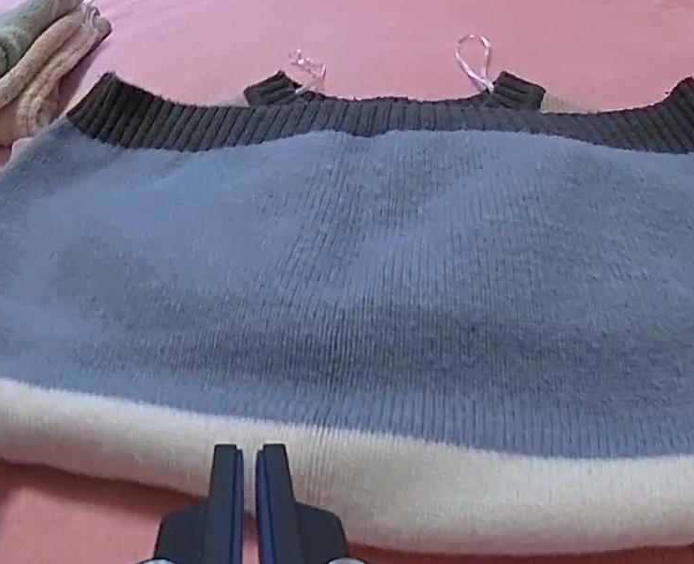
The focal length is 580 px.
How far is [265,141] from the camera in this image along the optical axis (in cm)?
29.0

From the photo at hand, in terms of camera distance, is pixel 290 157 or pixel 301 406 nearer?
pixel 301 406

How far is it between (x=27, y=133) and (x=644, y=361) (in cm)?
41.8

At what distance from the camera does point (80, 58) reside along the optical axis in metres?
0.439

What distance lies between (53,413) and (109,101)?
21.0cm

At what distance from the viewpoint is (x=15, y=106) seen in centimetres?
36.6

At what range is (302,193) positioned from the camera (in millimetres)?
245

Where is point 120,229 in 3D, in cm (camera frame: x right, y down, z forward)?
(-10.0, -2.4, 23.9)

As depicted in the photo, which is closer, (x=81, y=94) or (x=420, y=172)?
(x=420, y=172)

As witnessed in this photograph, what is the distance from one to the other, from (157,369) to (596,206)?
0.183 metres

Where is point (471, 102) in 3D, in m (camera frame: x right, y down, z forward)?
(0.075, -0.104, 0.318)

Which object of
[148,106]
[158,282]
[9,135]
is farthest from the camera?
[9,135]

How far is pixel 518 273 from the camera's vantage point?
196 mm

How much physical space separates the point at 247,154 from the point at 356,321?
13.1 cm

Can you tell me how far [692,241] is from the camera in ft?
0.666

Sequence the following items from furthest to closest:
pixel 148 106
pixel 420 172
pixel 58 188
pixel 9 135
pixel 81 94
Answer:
pixel 81 94 → pixel 9 135 → pixel 148 106 → pixel 58 188 → pixel 420 172

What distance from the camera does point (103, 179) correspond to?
0.936 ft

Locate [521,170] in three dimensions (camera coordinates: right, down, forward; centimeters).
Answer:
(7.6, -4.8, 23.5)

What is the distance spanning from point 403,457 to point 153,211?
160 millimetres

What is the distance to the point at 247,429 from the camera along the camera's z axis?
0.535ft

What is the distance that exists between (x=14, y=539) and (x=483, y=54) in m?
0.383

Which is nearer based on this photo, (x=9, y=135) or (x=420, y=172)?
(x=420, y=172)

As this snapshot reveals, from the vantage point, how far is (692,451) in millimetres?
148
